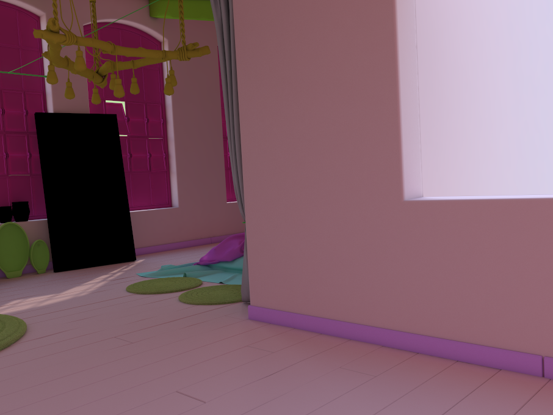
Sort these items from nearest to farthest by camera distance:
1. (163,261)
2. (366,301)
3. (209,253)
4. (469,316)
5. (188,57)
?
1. (469,316)
2. (366,301)
3. (188,57)
4. (209,253)
5. (163,261)

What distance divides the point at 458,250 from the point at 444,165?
96cm

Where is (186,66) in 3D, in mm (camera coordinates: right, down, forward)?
(-1558, -2431, 9411)

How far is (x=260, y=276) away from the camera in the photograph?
419 centimetres

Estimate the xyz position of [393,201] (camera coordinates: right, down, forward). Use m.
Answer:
(0.72, -0.04, 3.32)

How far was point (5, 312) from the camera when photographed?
16.5ft

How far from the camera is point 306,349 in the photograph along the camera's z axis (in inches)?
136

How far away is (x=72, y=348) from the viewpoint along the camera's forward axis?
3.79 m

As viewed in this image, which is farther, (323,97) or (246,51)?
(246,51)

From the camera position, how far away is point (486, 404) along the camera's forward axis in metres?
2.49

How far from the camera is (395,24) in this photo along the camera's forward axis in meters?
3.23

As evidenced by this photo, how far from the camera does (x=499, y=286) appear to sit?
291 centimetres

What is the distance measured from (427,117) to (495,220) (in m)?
1.03

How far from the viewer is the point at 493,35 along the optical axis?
14.7 ft

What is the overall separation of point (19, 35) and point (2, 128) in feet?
4.38

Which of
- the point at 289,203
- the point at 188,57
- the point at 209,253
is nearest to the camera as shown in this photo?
the point at 289,203

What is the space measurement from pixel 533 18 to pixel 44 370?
5153 mm

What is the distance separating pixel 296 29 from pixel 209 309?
2430mm

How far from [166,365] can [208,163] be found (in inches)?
264

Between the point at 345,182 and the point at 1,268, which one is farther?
the point at 1,268

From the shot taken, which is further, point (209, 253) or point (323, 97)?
point (209, 253)

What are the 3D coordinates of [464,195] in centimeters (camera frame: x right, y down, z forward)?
(142, -9, 407)

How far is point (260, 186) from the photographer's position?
4.11 meters
